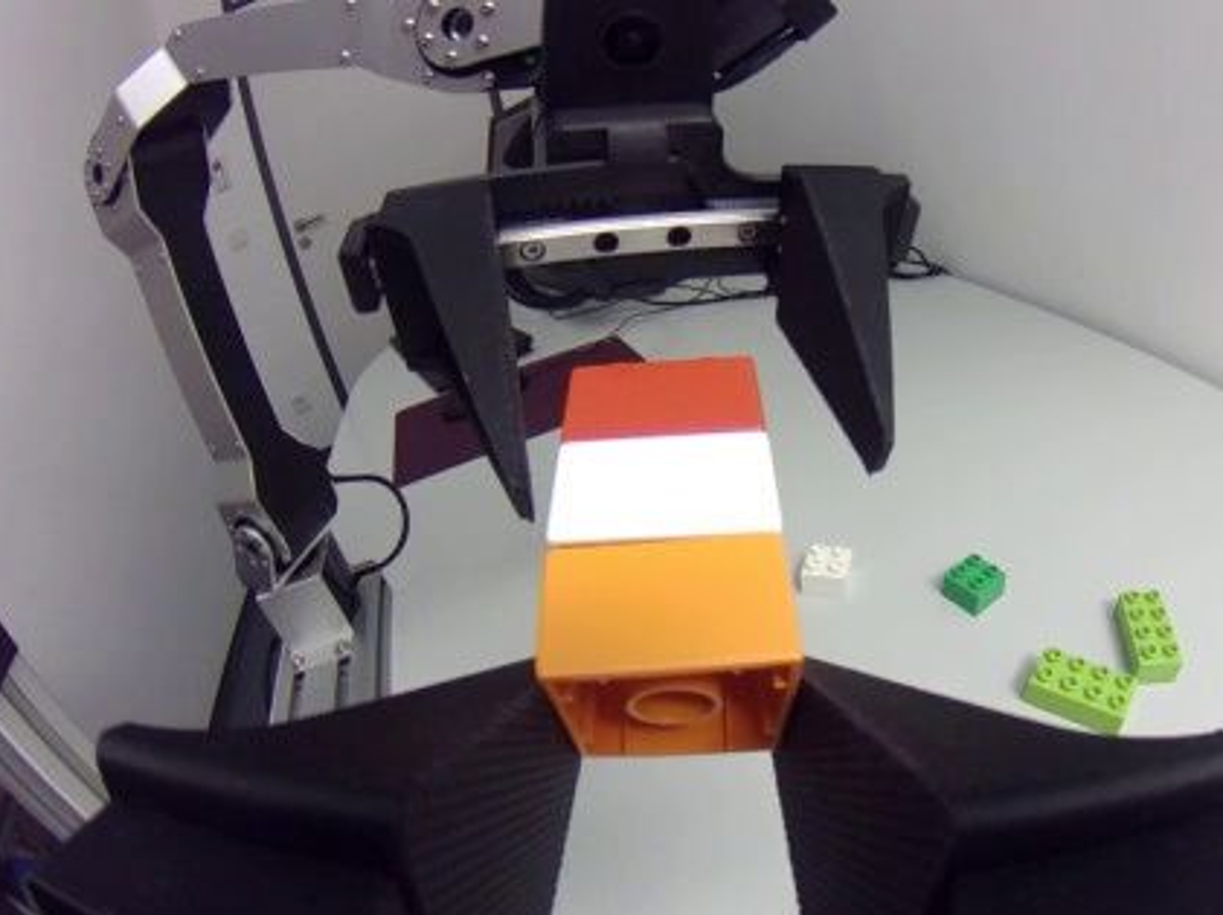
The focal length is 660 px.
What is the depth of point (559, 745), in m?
0.081
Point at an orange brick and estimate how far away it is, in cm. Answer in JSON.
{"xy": [669, 643], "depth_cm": 7.4}
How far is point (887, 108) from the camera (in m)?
0.954
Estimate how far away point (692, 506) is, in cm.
8.7
